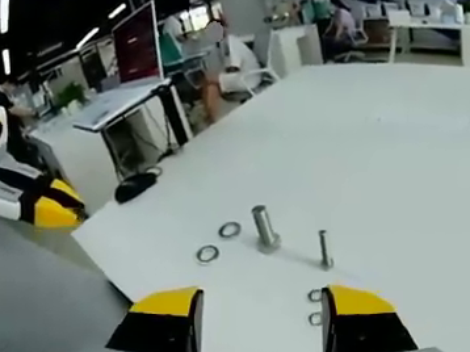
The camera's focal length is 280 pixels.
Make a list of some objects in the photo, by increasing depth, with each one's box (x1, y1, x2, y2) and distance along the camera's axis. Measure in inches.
1. large metal bolt: [252, 205, 281, 253]; 14.0 in
2. small metal nut: [196, 244, 219, 265]; 15.3 in
3. small metal nut: [218, 221, 242, 239]; 16.7 in
4. black computer mouse: [114, 172, 158, 204]; 23.9 in
5. computer monitor: [113, 1, 163, 84]; 30.1 in
6. green potted plant: [54, 81, 85, 110]; 108.0 in

